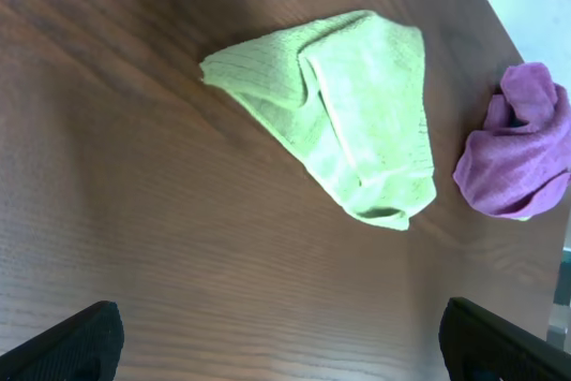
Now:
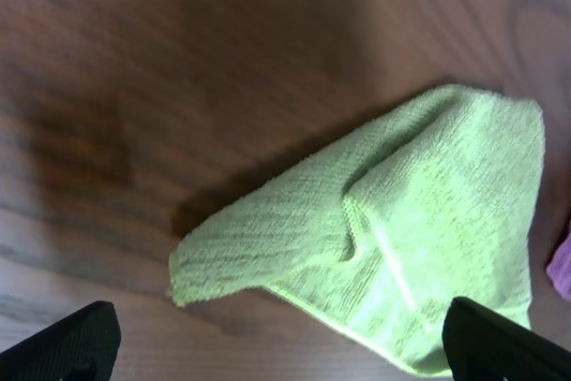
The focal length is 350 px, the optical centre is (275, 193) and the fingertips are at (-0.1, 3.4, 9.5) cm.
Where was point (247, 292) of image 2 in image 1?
[239, 116]
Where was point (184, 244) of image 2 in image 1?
[209, 55]
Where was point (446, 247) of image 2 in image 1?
[368, 109]
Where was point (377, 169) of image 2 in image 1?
[317, 41]
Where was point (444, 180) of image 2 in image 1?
[359, 53]
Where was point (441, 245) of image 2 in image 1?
[365, 106]
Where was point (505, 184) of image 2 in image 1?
[400, 68]
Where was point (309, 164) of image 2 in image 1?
[275, 35]
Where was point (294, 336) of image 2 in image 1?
[271, 161]
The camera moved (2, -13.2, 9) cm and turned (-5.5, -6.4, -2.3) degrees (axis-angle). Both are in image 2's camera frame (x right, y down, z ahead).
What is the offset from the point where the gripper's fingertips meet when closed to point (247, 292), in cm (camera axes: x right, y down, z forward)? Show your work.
Match in image 1: (239, 116)
Lens distortion: small
With the camera's turn undone = (239, 116) rotated by (5.5, 6.4, 2.3) degrees = (282, 80)
Shift in y = 80 - 292 = -212 px
Pixels from centre = 80 - 193 = -113 px
Depth = (focal length * move down - pixels from centre * move ahead) / shift = (350 * (-13.2) - (-113) * 9) / (-212) = (-4620 - (-1017)) / (-212) = -3603 / (-212) = 17.0 cm
Right of the camera = (x - centre x) * depth / focal length = (247 - 275) * 17.0 / 350 = -1.4 cm
Down from the camera = (y - centre y) * depth / focal length = (292 - 193) * 17.0 / 350 = 4.8 cm
Offset = (right, down, depth) - fingertips = (-1.4, 4.8, 17.0) - (-0.1, 3.4, 9.5) = (-1.3, 1.4, 7.5) cm
Is that point where the fingertips would close? no
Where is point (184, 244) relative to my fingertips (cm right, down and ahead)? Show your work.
Match in image 1: (209, 55)
Lens distortion: small
With the camera's turn undone = (209, 55) rotated by (5.5, 6.4, 2.3) degrees = (253, 15)
Shift in y = 15 - 244 = -229 px
Pixels from centre = 15 - 193 = -178 px
Depth = (focal length * move down - pixels from centre * move ahead) / shift = (350 * (-13.2) - (-178) * 9) / (-229) = (-4620 - (-1602)) / (-229) = -3018 / (-229) = 13.2 cm
Right of the camera = (x - centre x) * depth / focal length = (184 - 275) * 13.2 / 350 = -3.4 cm
Down from the camera = (y - centre y) * depth / focal length = (244 - 193) * 13.2 / 350 = 1.9 cm
Offset = (right, down, depth) - fingertips = (-3.4, 1.9, 13.2) - (-0.1, 3.4, 9.5) = (-3.3, -1.5, 3.7) cm
Is that point where the fingertips would close? no
